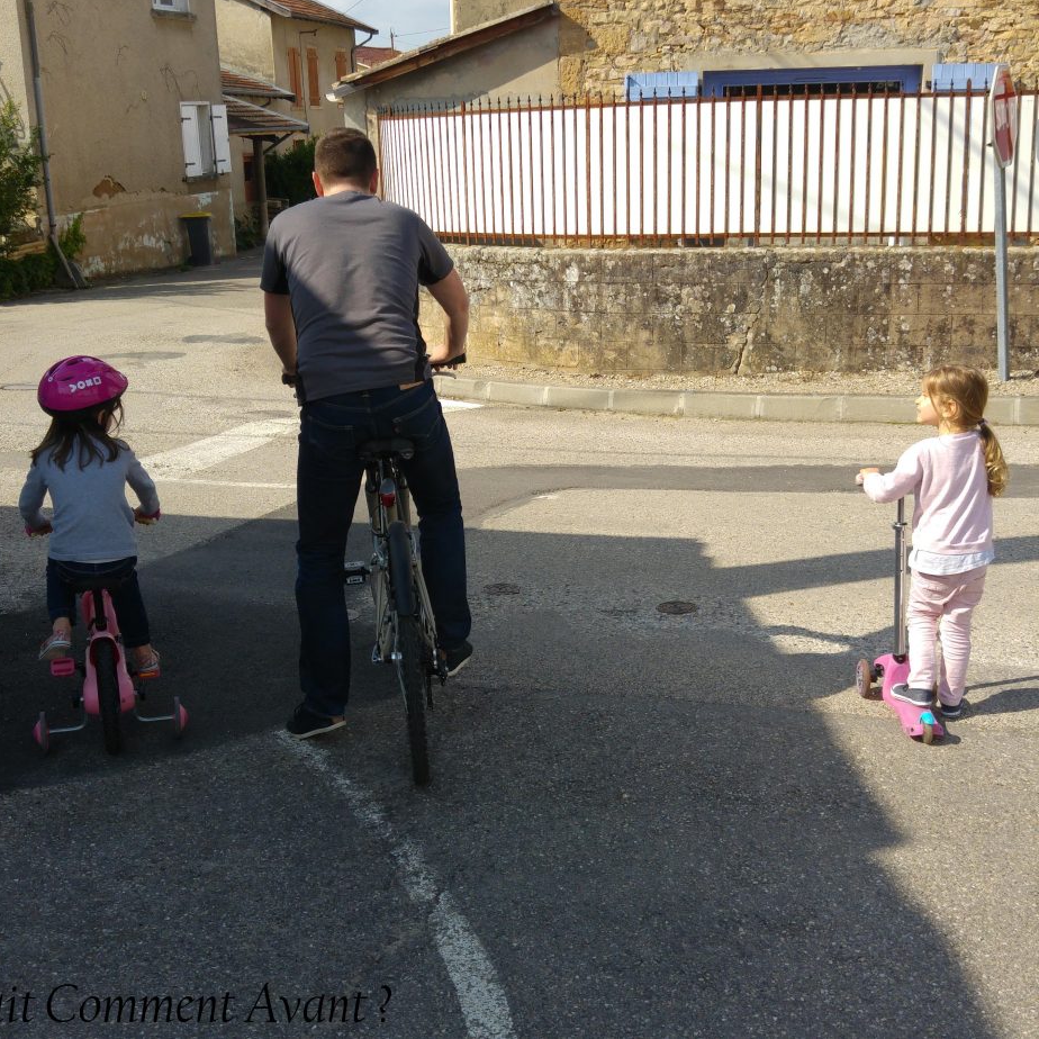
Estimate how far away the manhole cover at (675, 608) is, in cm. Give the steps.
Edges: (657, 608), (698, 608)
True size ≈ 18.1 cm
Apparent size = 698 - 657 = 41 px
Focal length ≈ 1310 px
Depth = focal length · true size / apparent size = 1310 · 18.1 / 41 = 578.3 cm
